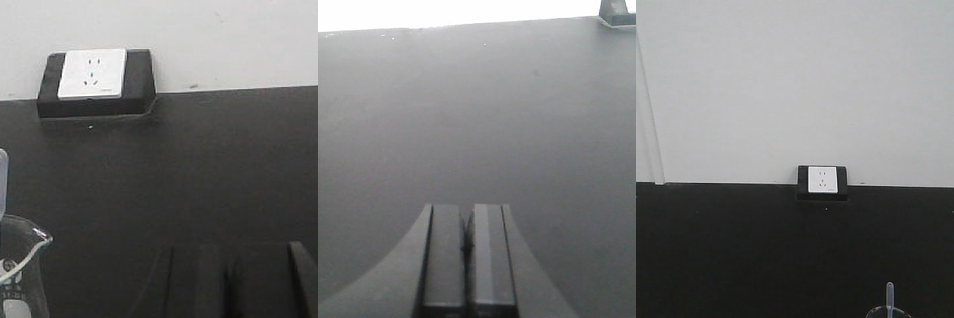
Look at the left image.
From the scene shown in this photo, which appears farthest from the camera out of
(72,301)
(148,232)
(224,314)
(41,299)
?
(148,232)

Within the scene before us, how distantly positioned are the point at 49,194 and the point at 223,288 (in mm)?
490

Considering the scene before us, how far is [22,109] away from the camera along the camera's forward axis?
844 mm

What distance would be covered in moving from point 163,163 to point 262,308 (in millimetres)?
520

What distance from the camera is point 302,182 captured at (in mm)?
533

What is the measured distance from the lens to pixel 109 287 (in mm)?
419

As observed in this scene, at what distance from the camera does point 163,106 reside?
784 mm

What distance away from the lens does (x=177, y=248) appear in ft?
0.363

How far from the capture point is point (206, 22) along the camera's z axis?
0.794m

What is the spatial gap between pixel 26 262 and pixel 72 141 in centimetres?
41.7

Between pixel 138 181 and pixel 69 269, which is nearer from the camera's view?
pixel 69 269

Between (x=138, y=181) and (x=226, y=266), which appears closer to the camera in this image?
(x=226, y=266)

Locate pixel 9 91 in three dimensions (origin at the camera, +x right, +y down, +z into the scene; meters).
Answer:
(-0.223, -0.102, 0.883)

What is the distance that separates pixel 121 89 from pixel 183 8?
0.146 m

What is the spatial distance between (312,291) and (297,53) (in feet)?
2.422

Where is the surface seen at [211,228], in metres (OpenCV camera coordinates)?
(0.044, 0.059, 0.476)

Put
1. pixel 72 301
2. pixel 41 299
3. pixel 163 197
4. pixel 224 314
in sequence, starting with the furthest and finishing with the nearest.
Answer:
pixel 163 197 > pixel 72 301 > pixel 41 299 > pixel 224 314

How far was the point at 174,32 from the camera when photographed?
0.807 m

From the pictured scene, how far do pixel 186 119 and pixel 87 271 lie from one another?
33.1 cm

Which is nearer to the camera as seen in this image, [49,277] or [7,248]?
[7,248]

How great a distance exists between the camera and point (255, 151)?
2.011 ft

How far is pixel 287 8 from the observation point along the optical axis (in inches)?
30.19

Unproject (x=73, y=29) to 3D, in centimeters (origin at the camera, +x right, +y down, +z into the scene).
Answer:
(-12.2, -18.8, 82.8)
